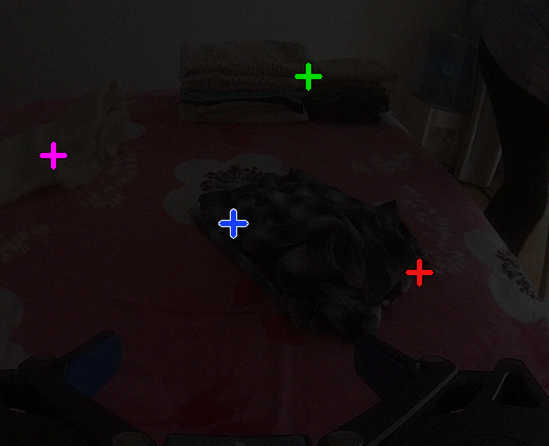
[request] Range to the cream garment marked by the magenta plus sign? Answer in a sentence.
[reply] The cream garment marked by the magenta plus sign sits 0.596 meters from the camera.
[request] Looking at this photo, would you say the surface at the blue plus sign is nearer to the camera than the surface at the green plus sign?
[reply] Yep.
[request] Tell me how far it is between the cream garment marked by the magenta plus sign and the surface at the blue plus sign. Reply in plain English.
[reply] Straight-line distance, the cream garment marked by the magenta plus sign to the surface at the blue plus sign: 0.385 meters.
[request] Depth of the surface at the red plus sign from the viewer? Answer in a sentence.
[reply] The depth at the surface at the red plus sign is 0.545 meters.
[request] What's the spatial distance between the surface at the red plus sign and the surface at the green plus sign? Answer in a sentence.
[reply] The direct distance between the surface at the red plus sign and the surface at the green plus sign works out to 0.647 meters.
